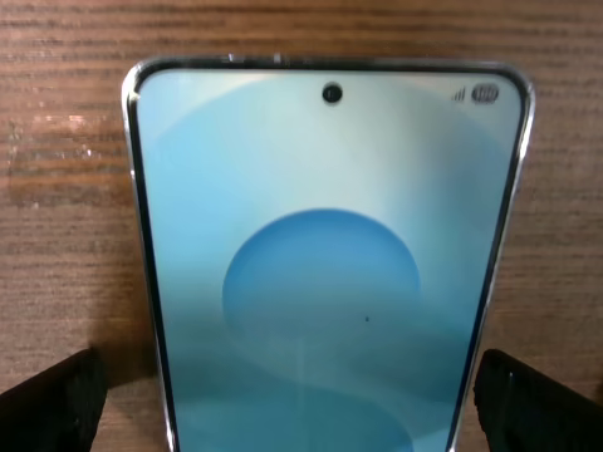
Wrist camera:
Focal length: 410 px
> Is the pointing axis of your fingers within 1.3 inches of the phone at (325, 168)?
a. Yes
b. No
b. No
